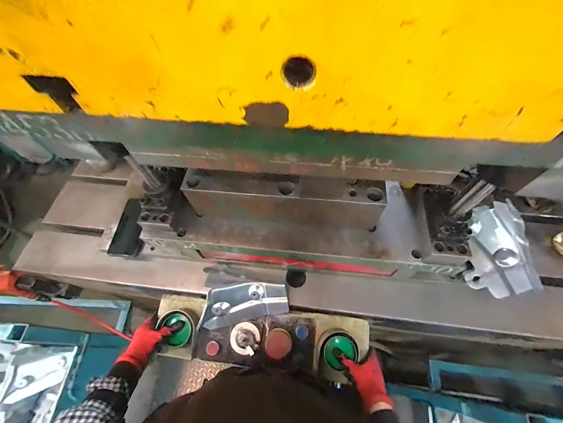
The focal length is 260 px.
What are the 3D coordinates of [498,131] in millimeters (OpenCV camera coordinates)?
(169, -62, 202)

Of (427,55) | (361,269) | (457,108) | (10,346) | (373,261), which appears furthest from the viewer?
(10,346)

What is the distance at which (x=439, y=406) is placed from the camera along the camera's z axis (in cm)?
84.0

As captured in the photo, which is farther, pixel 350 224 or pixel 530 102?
pixel 350 224

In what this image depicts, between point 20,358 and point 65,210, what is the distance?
0.486m

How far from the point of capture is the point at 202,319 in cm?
57.6

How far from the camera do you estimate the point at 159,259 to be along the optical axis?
2.207ft

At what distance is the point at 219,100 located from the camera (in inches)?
8.27

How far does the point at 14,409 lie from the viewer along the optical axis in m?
0.764

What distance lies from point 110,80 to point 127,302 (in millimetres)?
1067

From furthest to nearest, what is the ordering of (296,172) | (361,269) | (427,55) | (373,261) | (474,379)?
(474,379)
(361,269)
(373,261)
(296,172)
(427,55)

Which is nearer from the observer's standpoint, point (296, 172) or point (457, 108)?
point (457, 108)

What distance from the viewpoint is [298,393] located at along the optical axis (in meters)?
0.498

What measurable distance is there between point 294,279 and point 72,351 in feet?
2.555

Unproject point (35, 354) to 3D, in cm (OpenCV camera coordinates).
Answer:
(-76.7, 44.6, 81.0)

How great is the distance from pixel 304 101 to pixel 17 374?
112.1cm

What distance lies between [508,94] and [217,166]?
286 millimetres

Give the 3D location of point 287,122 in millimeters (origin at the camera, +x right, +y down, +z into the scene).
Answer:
(5, -76, 221)

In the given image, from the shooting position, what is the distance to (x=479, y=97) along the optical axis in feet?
0.594

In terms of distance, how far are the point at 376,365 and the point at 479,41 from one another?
0.563 meters

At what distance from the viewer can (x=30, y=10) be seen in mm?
167

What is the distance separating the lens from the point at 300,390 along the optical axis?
19.71 inches

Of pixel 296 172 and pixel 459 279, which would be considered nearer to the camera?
pixel 296 172
